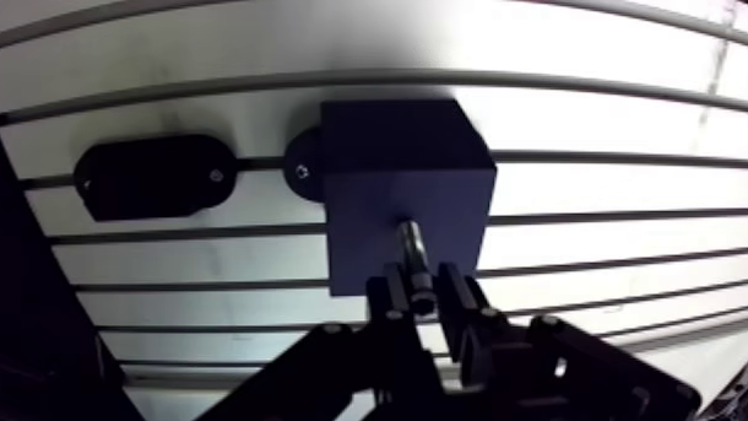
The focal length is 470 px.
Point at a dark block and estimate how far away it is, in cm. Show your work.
Location: (384, 160)
Edges: (321, 199), (492, 193)
Apparent size = √((492 - 321)² + (199 - 193)²) = 171 px
Real size ≈ 7.5 cm
Distance from the camera = focal length · real size / apparent size = 470 · 7.5 / 171 = 20.6 cm
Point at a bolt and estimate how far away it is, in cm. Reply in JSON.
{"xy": [412, 252], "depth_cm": 18.6}
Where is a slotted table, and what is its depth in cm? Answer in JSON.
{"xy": [617, 122], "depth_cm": 25.1}
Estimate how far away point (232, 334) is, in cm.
36.8
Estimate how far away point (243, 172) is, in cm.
27.1
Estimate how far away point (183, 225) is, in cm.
29.4
